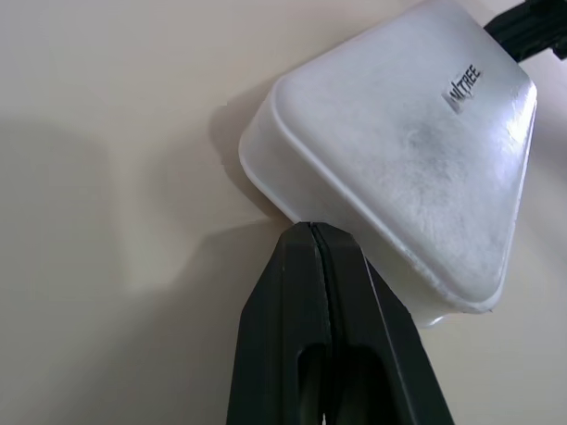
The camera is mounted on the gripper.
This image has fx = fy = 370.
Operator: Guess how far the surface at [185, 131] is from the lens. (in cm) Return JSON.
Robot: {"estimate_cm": 10.9}
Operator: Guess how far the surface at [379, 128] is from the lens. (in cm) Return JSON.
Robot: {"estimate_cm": 9.8}
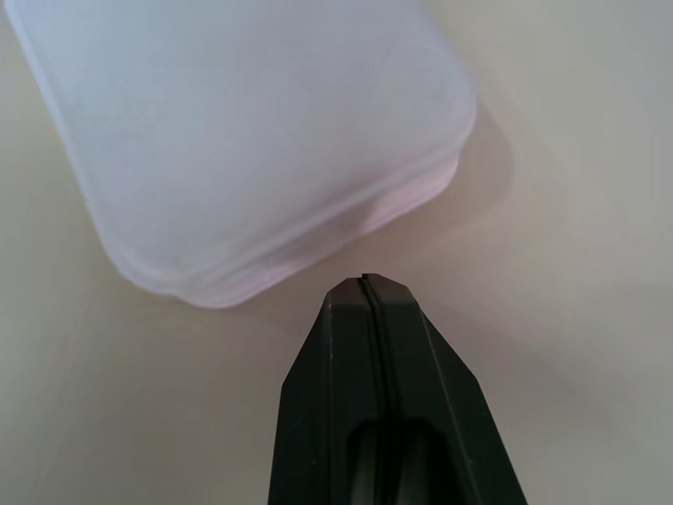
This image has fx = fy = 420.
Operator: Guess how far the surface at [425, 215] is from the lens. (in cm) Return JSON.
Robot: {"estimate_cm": 10.4}
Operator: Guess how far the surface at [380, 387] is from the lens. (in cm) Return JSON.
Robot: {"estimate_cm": 6.0}
